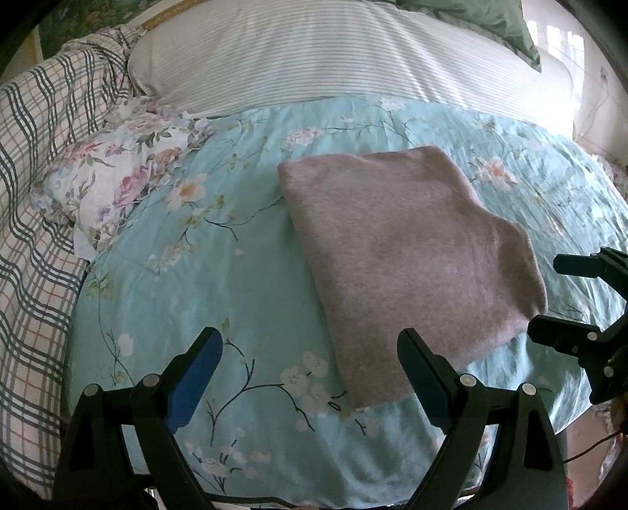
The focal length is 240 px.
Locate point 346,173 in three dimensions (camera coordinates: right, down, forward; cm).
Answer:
(4.7, -11.9, 29.4)

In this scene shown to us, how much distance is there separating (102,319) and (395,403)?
36.8 cm

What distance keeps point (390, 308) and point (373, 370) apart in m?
0.049

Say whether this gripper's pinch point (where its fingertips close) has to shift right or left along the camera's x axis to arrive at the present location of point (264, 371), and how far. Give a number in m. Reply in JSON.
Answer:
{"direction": "left", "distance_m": 0.039}

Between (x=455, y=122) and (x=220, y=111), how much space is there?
56.9 centimetres

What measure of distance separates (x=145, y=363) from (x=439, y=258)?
1.040 ft

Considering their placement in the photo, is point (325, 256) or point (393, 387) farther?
point (325, 256)

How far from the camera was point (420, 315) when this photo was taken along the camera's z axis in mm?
175

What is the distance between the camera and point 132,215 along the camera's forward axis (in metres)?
0.371

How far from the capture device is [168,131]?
1.395 ft

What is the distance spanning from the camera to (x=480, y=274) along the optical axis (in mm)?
187

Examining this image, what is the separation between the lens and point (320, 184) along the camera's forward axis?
0.280 meters

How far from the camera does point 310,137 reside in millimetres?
412

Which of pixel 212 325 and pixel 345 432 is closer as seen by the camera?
pixel 345 432

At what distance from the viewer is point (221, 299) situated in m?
0.246

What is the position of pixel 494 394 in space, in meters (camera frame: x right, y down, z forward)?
(0.067, 0.047, 0.060)

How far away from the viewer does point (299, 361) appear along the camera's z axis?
198 mm

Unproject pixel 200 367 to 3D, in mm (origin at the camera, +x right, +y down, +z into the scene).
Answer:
(-45, 42, 87)

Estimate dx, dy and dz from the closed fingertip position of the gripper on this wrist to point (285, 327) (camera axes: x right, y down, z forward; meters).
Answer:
(-0.022, 0.022, 0.089)

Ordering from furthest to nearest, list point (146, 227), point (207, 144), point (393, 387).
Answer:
point (207, 144)
point (146, 227)
point (393, 387)

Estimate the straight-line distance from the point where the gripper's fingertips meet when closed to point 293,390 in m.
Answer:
0.086

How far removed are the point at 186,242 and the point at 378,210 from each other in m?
0.253

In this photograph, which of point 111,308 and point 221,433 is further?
point 111,308

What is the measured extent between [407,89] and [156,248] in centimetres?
63.6

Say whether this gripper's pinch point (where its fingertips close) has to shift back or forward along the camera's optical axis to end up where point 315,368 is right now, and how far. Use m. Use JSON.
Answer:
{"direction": "forward", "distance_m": 0.062}

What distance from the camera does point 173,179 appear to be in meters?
0.412

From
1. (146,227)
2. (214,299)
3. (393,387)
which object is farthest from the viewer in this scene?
(146,227)
